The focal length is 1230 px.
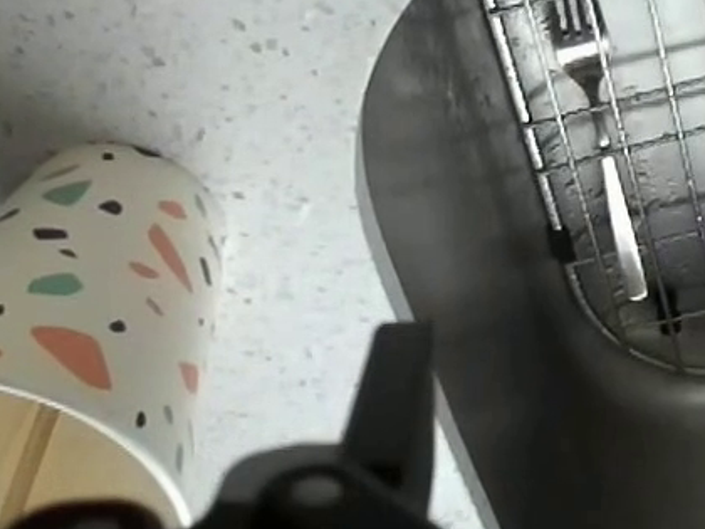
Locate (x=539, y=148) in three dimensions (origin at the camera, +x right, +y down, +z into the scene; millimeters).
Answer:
(91, -57, 592)

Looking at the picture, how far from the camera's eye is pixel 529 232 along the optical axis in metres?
0.609

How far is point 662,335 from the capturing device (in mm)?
653

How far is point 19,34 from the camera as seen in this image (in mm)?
335

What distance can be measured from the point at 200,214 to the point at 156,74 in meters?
0.040

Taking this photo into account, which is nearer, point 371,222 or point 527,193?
point 371,222

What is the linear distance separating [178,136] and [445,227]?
0.142 metres

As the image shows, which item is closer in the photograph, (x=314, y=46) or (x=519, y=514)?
(x=314, y=46)

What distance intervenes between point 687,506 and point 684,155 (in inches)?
7.13

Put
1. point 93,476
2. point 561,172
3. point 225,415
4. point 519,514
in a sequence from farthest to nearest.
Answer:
point 561,172 → point 519,514 → point 225,415 → point 93,476

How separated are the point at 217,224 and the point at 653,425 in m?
0.375

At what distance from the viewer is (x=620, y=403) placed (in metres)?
0.656

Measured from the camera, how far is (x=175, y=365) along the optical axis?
300mm

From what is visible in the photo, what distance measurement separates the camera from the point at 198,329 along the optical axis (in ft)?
1.054

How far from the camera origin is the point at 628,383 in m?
0.661

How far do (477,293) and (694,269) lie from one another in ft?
0.619

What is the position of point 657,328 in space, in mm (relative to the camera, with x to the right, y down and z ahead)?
(165, 35, 650)

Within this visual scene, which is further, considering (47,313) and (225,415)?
(225,415)

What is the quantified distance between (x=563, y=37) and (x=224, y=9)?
10.92 inches

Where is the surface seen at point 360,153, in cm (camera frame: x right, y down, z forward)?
(0.3, -3.1, 34.9)

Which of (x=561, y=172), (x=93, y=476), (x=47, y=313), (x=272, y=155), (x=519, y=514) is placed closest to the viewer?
(x=47, y=313)

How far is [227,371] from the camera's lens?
0.400 m

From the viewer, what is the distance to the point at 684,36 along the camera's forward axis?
55.6 cm
